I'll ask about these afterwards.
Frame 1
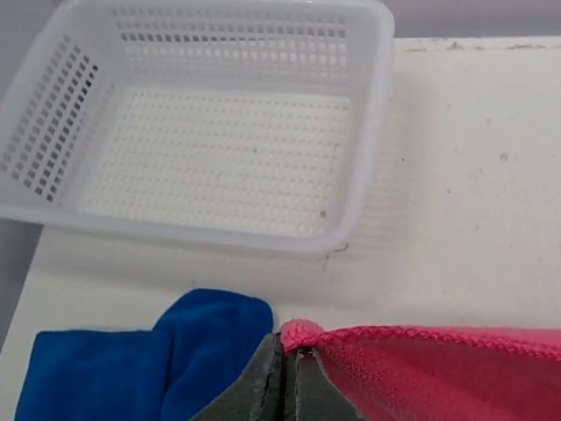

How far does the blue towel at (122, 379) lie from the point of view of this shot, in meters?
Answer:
Approximately 0.426 m
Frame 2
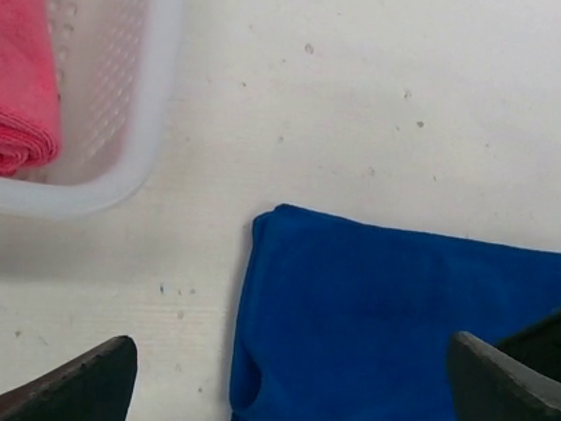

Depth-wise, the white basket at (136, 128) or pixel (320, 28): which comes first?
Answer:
The white basket at (136, 128)
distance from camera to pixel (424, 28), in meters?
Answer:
Approximately 0.470 m
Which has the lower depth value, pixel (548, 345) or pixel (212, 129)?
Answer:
Pixel (548, 345)
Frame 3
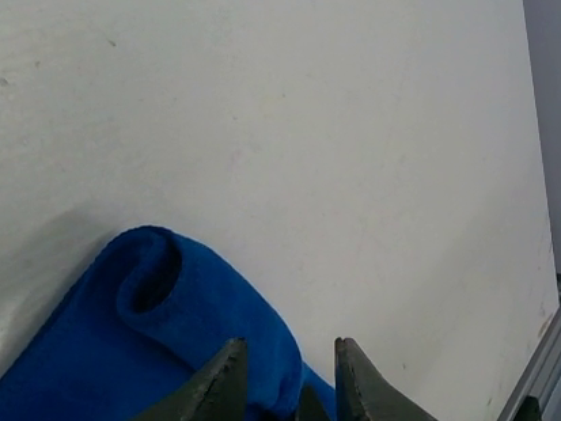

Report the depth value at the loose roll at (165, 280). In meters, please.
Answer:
Approximately 0.207 m
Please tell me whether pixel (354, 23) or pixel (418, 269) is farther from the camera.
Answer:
Pixel (418, 269)
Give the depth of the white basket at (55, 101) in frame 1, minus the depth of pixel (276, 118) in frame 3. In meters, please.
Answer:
0.285 m
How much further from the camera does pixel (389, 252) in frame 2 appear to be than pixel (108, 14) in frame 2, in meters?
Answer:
Approximately 0.056 m
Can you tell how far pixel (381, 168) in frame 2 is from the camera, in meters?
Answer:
Approximately 0.405 m
